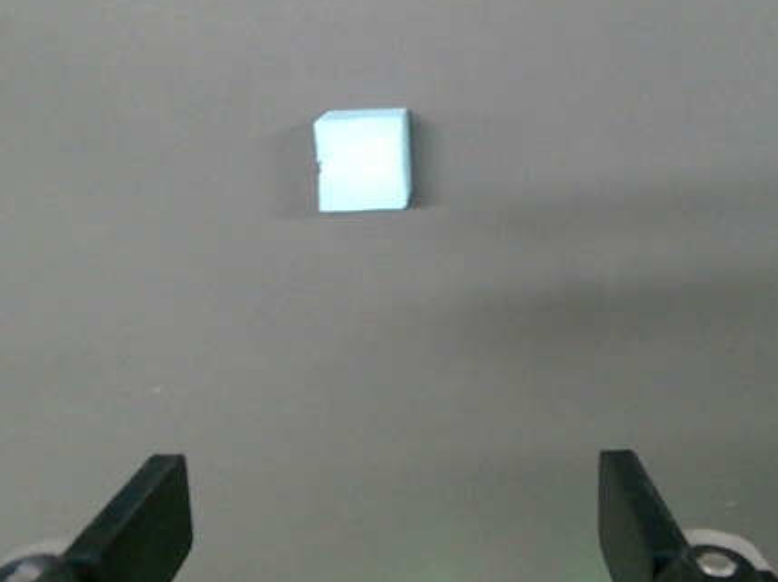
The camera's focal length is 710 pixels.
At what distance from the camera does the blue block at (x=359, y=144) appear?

46.9 cm

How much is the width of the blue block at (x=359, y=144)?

6.1 cm

